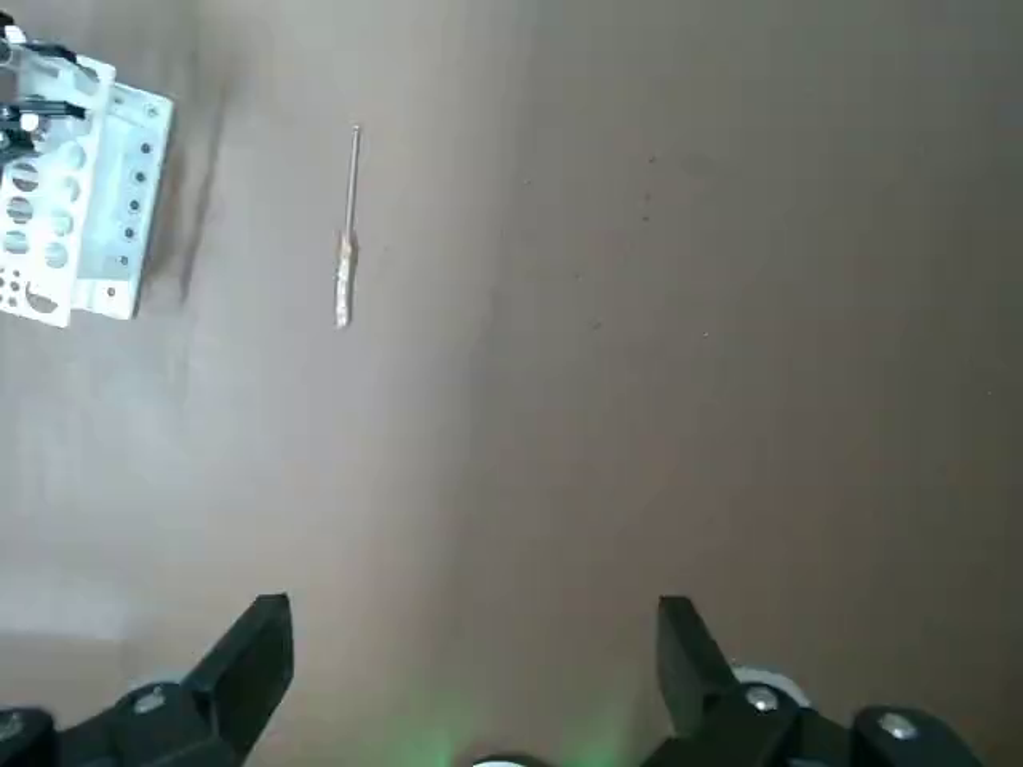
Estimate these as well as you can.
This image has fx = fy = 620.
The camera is 631 millimetres above the table.
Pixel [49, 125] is 95 millimetres above the table.
